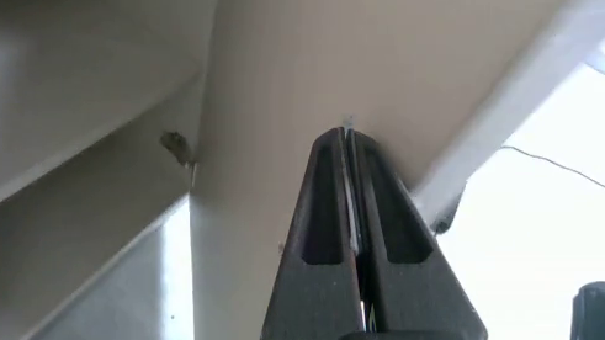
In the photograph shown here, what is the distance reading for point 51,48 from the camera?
45.0 cm

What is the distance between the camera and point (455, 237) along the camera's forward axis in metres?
1.002

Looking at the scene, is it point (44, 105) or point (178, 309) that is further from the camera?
point (178, 309)

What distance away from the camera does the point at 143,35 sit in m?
0.504

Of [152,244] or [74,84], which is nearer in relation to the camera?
[74,84]

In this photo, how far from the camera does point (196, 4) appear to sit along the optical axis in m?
0.444

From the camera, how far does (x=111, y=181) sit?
0.641m

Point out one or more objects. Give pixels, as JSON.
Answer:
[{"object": "shelf", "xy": [36, 170]}]

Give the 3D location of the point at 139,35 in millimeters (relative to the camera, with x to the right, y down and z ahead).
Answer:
(-202, -168, 502)

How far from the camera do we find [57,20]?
0.480 metres

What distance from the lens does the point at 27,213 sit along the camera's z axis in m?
0.581

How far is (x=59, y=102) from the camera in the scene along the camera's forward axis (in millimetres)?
408

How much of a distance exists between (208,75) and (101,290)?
43.3cm

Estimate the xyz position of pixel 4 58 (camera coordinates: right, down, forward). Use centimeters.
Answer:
(-31.1, -11.6, 42.4)

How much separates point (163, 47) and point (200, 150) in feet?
0.478

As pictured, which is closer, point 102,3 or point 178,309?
point 102,3

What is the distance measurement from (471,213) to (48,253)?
952 millimetres

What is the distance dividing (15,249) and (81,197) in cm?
10.6
